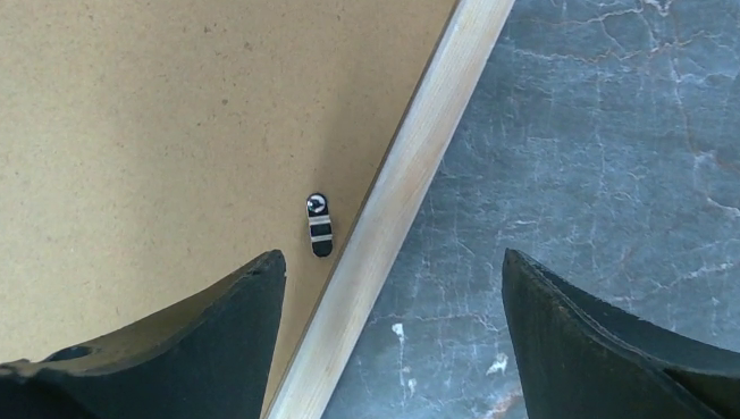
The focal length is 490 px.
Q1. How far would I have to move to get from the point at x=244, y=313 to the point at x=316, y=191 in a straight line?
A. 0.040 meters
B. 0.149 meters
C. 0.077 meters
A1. C.

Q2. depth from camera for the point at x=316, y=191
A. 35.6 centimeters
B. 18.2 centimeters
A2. B.

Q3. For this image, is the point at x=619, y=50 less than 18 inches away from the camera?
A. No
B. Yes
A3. B.

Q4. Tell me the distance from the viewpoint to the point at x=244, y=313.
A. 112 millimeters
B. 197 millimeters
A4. A.

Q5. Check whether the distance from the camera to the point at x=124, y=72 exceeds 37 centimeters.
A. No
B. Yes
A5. A.

